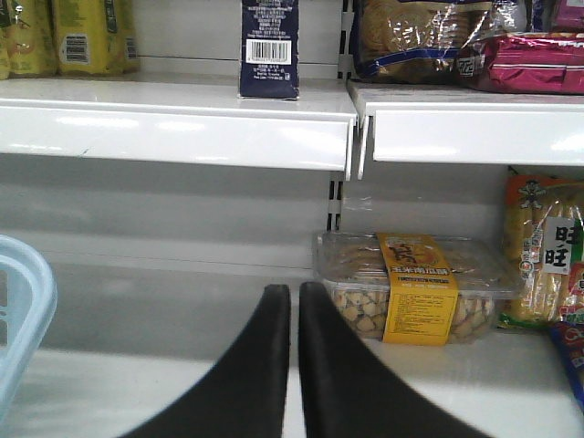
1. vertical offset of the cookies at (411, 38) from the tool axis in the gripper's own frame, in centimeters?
up 6 centimeters
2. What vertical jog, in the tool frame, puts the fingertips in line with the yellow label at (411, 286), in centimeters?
down 19 centimeters
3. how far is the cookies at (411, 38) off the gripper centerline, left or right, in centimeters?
right 13 centimeters
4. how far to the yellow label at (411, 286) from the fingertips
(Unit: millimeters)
~400 millimeters
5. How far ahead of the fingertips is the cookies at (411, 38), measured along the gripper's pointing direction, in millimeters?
~391 millimeters
